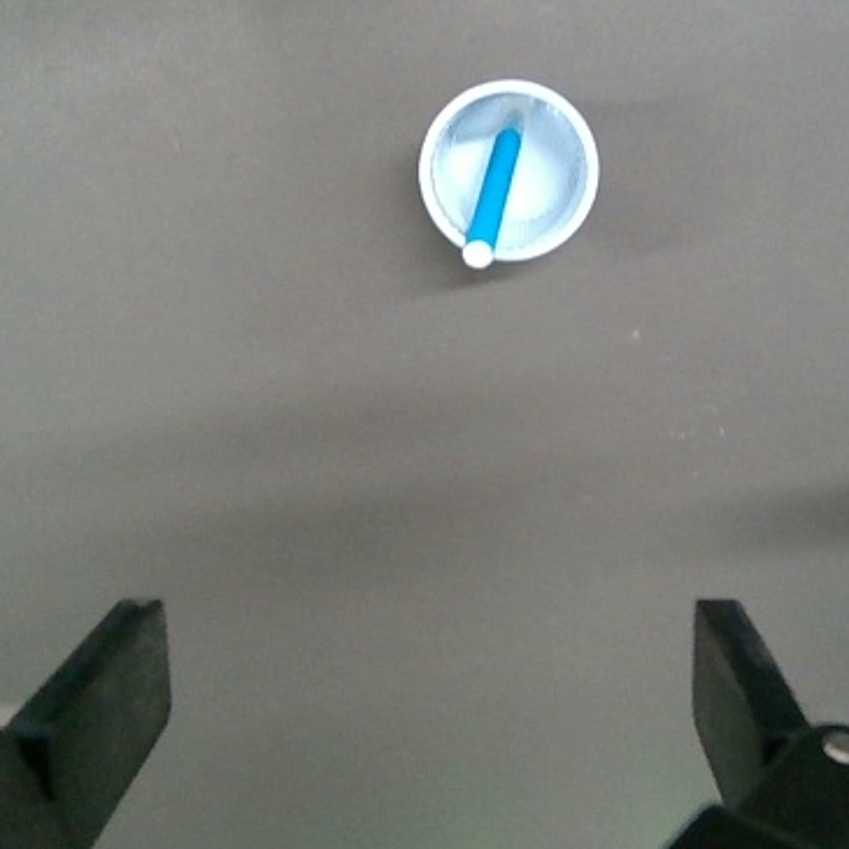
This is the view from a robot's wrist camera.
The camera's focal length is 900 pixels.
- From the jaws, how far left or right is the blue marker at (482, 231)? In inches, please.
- 0.7 inches to the right.
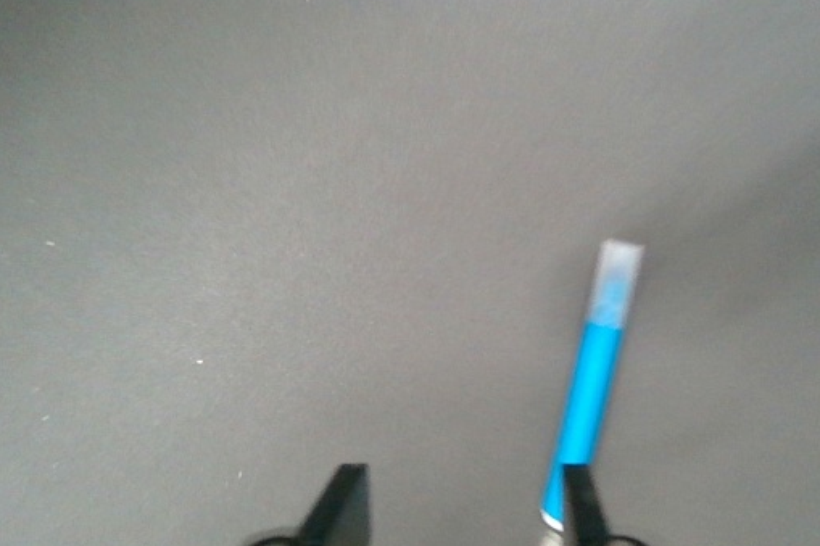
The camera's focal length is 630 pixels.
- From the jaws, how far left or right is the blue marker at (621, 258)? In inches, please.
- 2.6 inches to the right.
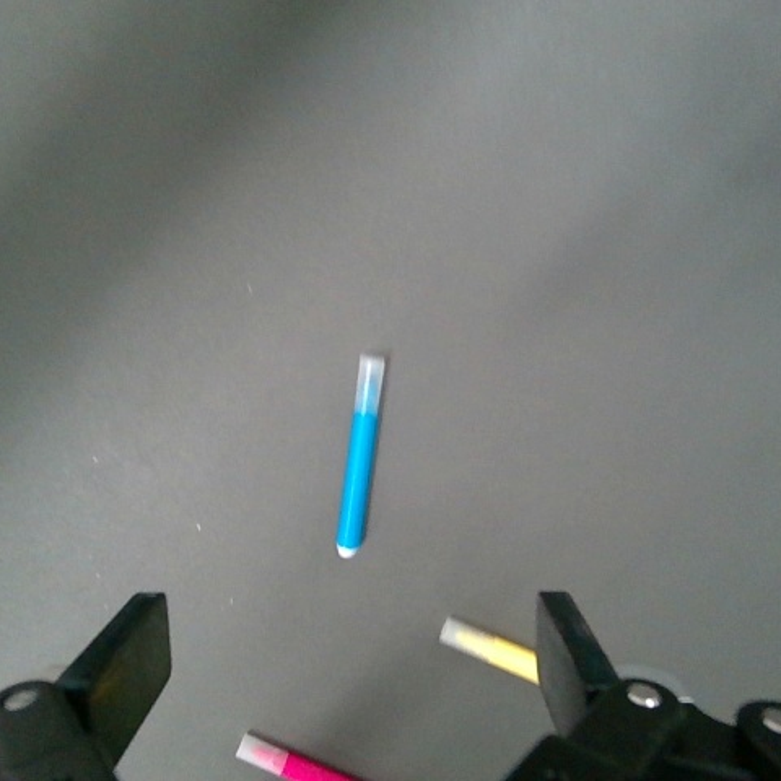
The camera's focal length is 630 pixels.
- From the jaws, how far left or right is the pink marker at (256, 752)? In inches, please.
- 3.1 inches to the left.
